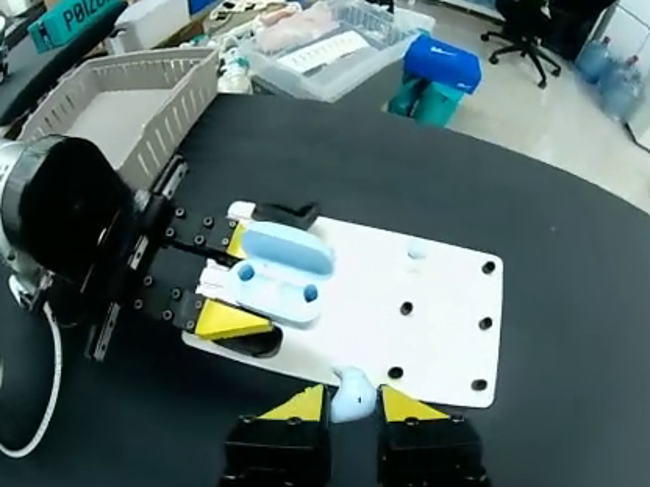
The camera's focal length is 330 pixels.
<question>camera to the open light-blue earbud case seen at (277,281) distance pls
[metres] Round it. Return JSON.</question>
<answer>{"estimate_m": 0.16}</answer>
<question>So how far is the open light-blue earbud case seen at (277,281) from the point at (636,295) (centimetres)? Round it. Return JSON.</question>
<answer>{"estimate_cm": 47}</answer>
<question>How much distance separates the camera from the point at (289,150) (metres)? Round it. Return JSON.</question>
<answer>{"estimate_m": 0.40}</answer>
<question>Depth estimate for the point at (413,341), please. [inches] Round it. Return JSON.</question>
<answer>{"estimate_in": 11}</answer>
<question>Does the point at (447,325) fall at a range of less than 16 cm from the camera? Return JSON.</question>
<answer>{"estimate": false}</answer>
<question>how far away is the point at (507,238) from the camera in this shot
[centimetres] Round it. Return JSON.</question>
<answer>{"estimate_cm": 34}</answer>
